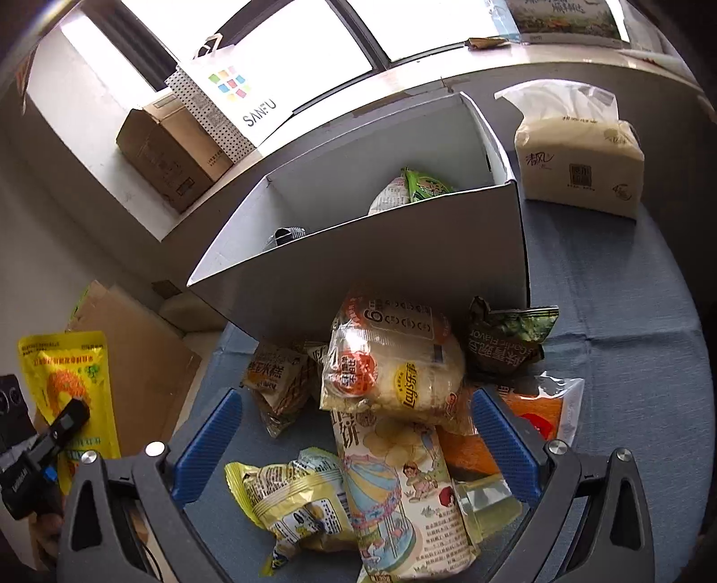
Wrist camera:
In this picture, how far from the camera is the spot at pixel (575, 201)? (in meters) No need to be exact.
0.19

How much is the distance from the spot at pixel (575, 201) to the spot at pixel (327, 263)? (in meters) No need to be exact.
0.25

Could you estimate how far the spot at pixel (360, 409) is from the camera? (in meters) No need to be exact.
0.12

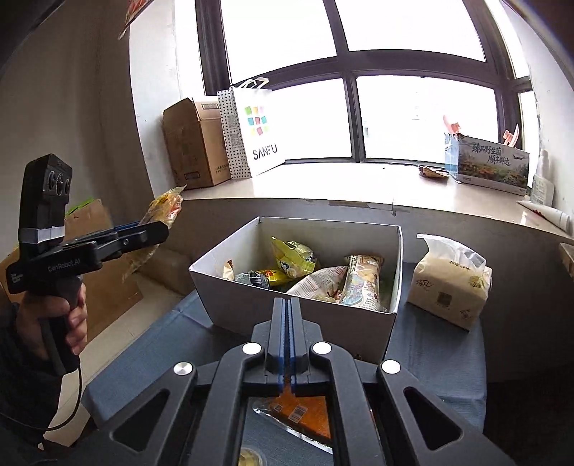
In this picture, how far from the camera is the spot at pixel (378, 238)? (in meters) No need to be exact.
0.36

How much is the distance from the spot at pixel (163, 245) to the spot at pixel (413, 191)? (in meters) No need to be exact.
1.08

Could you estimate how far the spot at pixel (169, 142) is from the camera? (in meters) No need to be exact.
0.81

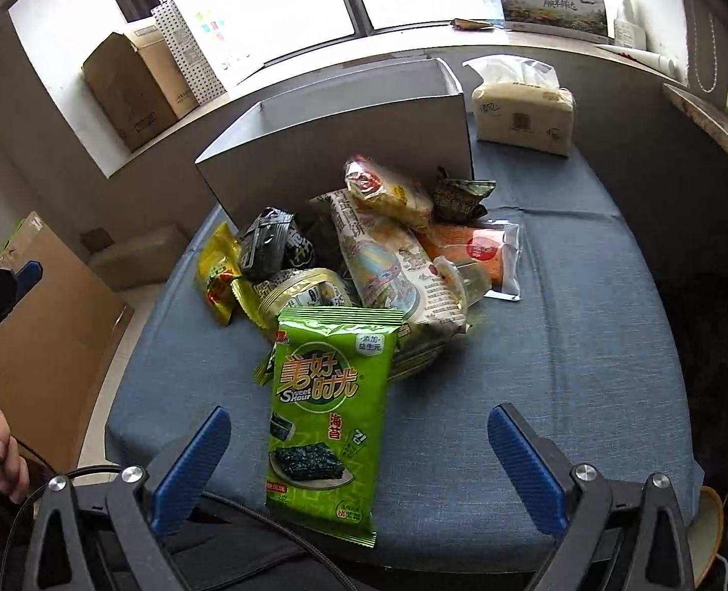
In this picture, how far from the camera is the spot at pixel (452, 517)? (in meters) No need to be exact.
0.15

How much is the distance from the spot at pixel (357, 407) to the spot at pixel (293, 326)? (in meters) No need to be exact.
0.06

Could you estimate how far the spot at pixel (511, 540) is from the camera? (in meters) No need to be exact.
0.13

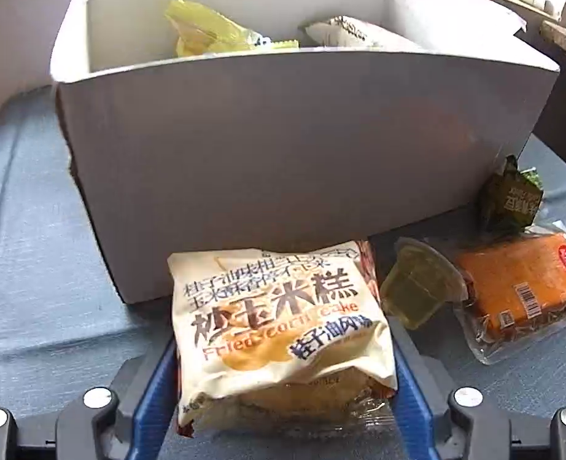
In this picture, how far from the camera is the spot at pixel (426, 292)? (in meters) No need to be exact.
0.18

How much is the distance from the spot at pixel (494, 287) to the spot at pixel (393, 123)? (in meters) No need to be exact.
0.11

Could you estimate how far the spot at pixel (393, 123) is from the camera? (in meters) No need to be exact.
0.16

